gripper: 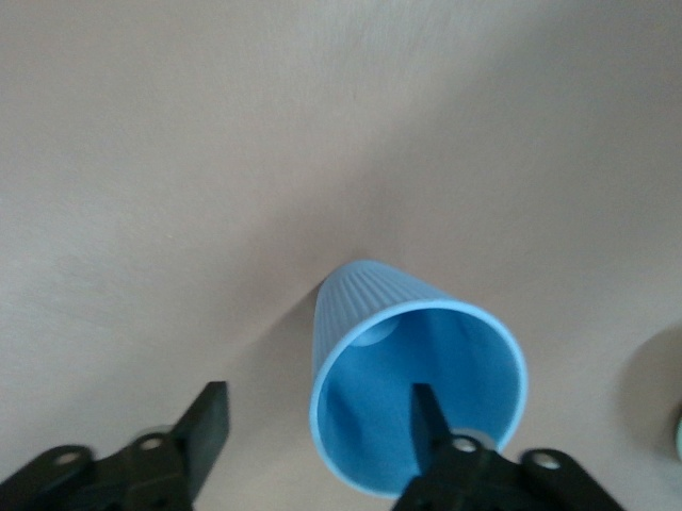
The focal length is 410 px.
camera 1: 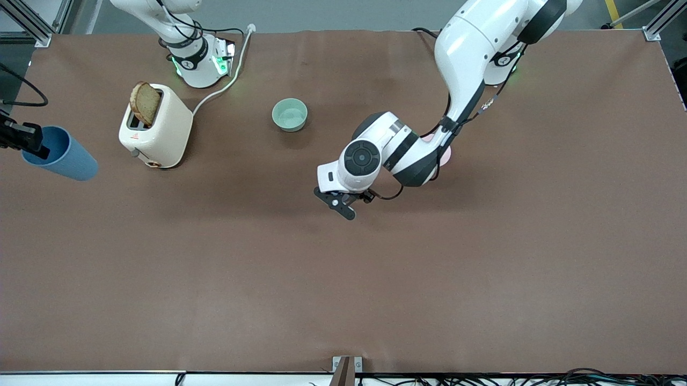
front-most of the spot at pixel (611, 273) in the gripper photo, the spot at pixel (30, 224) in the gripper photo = The spot at pixel (30, 224) in the gripper photo
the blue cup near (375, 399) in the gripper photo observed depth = 212 millimeters
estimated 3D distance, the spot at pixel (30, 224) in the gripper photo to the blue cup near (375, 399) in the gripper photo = 198 millimeters
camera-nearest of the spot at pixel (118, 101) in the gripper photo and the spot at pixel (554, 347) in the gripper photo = The spot at pixel (118, 101) in the gripper photo
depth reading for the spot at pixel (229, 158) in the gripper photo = 218 millimeters
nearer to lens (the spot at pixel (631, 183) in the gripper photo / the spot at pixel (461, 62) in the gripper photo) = The spot at pixel (461, 62) in the gripper photo
